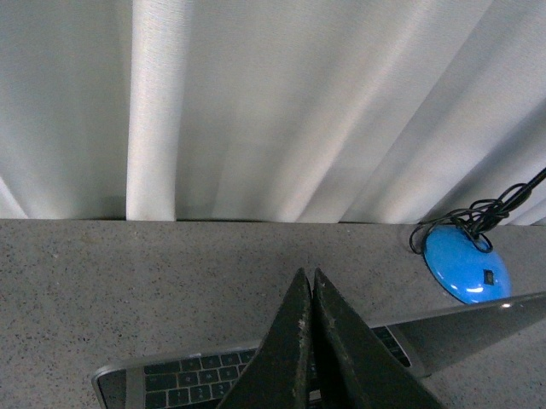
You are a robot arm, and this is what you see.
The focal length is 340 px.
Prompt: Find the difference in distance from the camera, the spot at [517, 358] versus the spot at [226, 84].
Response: ~11.6 centimetres.

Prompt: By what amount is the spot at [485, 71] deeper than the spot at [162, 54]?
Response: ~12.0 centimetres.

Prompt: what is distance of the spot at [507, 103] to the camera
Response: ~37.7 centimetres.

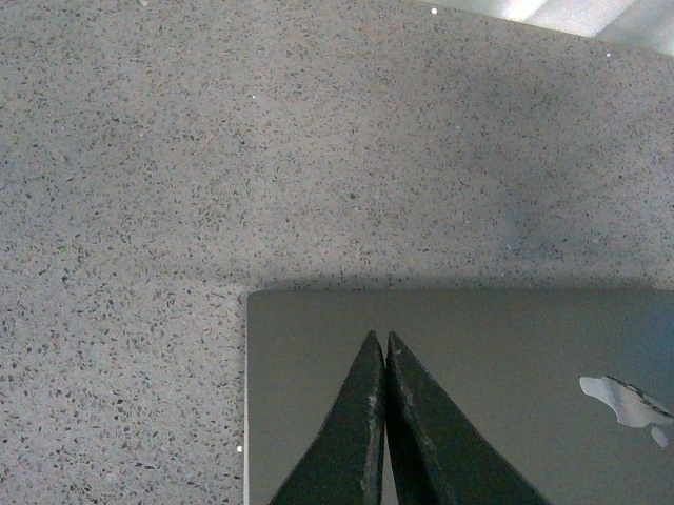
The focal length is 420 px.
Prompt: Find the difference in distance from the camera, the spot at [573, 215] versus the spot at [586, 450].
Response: ~5.1 centimetres.

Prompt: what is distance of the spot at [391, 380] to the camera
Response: ~8.2 centimetres.

